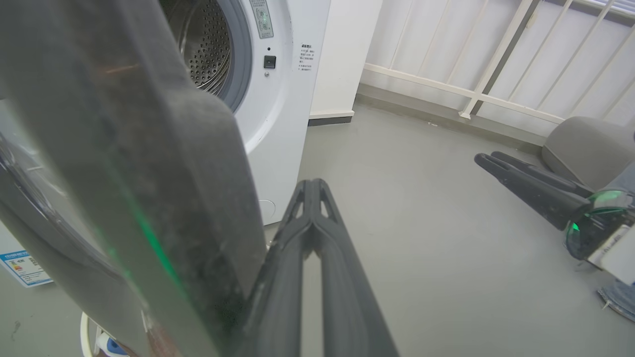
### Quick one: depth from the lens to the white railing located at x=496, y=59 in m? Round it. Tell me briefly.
1.5 metres from the camera.

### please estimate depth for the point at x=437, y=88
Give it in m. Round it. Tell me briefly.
I'd estimate 1.7 metres.

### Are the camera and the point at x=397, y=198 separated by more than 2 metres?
no

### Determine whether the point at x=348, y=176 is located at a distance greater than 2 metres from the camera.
no

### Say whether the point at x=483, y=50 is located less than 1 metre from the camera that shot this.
no

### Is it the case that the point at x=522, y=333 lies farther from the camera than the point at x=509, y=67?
no

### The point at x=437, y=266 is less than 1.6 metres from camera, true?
yes

